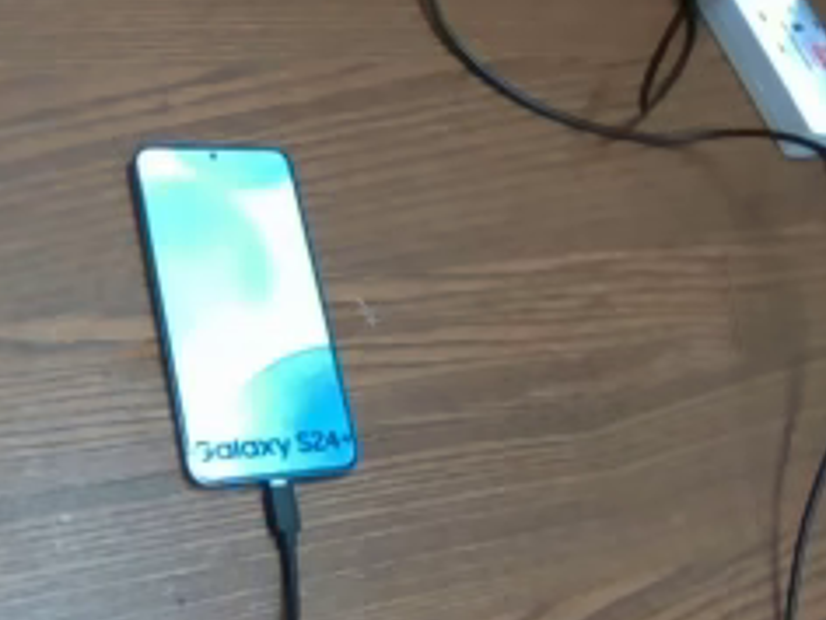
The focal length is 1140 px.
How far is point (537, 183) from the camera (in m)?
0.58
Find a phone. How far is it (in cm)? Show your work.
Pixel: (260, 408)
Endpoints: (158, 326), (320, 296)
Size in pixels = √((320 - 158)² + (326 - 296)²) = 165 px
Real size ≈ 7.5 cm
Depth = focal length · real size / size in pixels = 1140 · 7.5 / 165 = 51.8 cm
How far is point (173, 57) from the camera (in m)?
0.54
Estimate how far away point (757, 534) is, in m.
0.55
